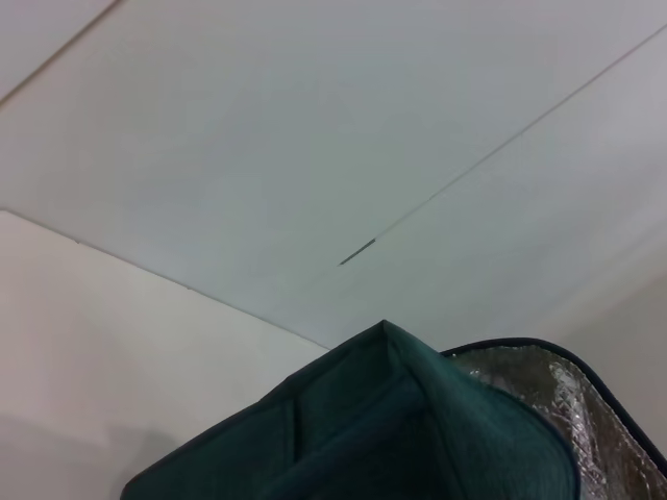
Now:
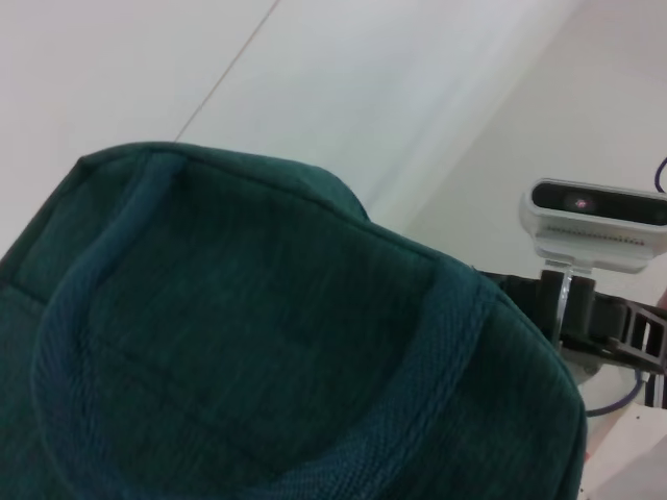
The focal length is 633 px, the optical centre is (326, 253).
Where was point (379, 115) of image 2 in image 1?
[582, 234]
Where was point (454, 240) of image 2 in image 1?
[613, 369]
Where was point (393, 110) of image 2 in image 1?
[597, 233]
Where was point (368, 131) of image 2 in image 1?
[565, 247]
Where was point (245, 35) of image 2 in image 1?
[489, 148]
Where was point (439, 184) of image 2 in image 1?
[613, 306]
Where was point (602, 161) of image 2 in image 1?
out of view
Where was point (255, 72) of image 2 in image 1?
[484, 180]
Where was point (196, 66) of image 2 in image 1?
[435, 167]
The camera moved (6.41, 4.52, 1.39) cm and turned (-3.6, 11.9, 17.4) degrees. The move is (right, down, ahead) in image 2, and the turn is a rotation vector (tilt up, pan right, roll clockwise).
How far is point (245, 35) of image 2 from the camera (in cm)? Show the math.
Same point in image 1: (489, 148)
Lens distortion: small
Corrected for the turn = (489, 148) rotated by (3.6, -11.9, -17.4) degrees = (313, 86)
Shift in x = 313 - 245 = 68 px
Pixels from centre = 313 - 326 = -13 px
Depth = (focal length * move right - pixels from centre * move ahead) / shift = (633 * 6.41 - (-13) * 1.39) / 68 = (4057.53 - (-18.07)) / 68 = 4075.6 / 68 = 59.9 cm
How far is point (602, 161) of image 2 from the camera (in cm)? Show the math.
Same point in image 1: out of view, so can't triangulate
Estimated depth: about 157.1 cm
